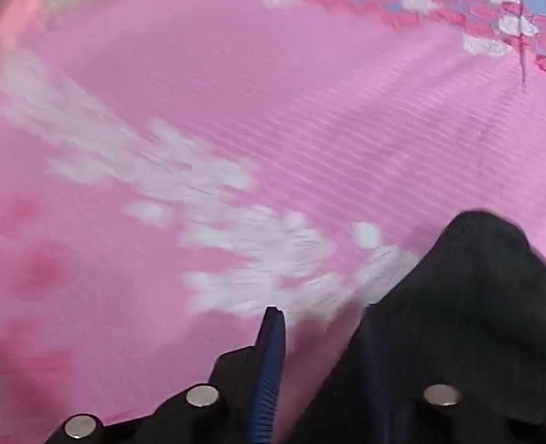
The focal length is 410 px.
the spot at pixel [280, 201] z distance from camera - 21.5 cm
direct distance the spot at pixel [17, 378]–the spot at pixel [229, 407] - 16.1 cm
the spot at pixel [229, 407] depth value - 8.0 cm
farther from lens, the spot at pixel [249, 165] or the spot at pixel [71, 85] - the spot at pixel [71, 85]
